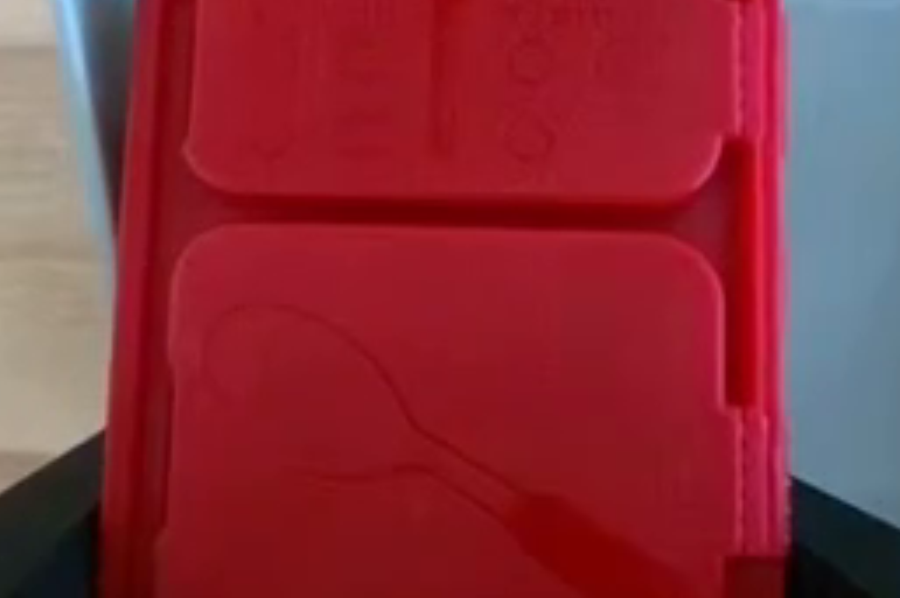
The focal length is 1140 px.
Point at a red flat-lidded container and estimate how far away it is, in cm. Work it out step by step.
Location: (446, 491)
Opposite edges: (117, 340), (779, 340)
Size in pixels = 779 - 117 = 662 px
Actual size ≈ 4.6 cm
Depth = focal length × actual size / size in pixels = 1140 × 4.6 / 662 = 7.9 cm
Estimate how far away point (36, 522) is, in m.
0.081
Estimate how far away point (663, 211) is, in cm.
7.7
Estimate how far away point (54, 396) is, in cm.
17.9
